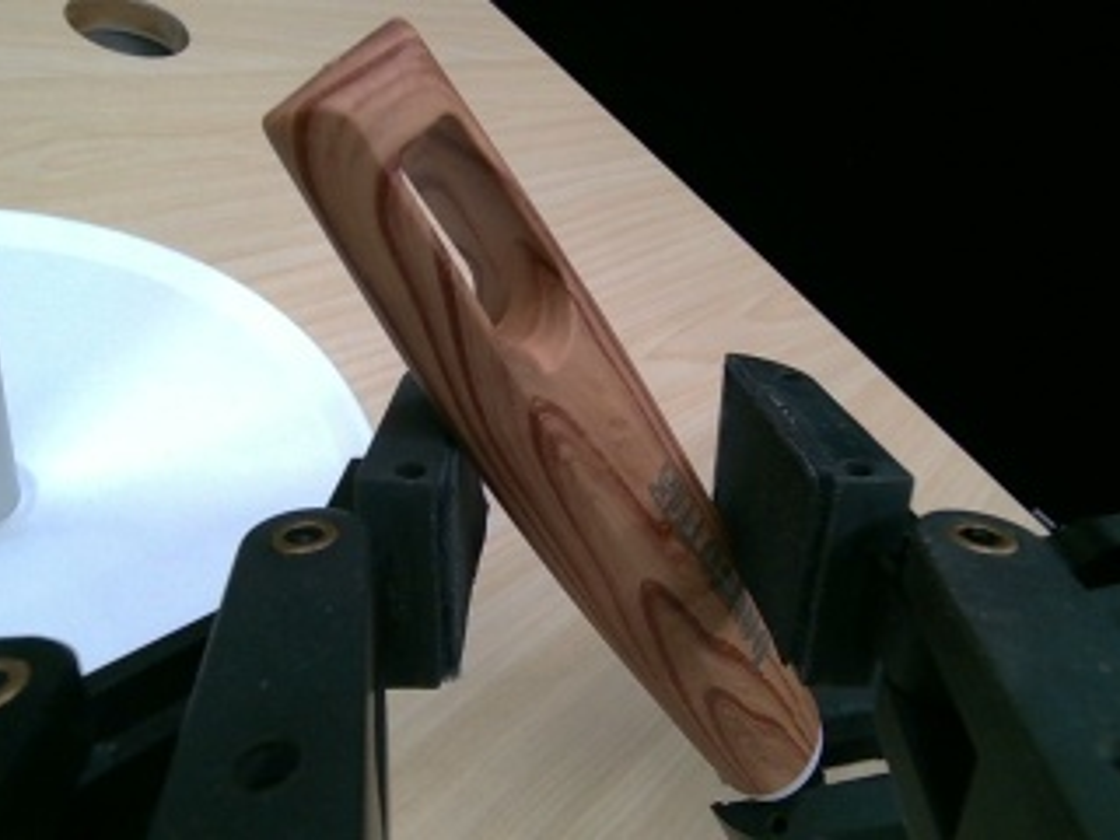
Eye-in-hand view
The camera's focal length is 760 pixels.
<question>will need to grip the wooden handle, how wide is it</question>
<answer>It measures about 2.2 cm.</answer>
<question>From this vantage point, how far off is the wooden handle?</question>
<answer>Approximately 8.7 cm.</answer>
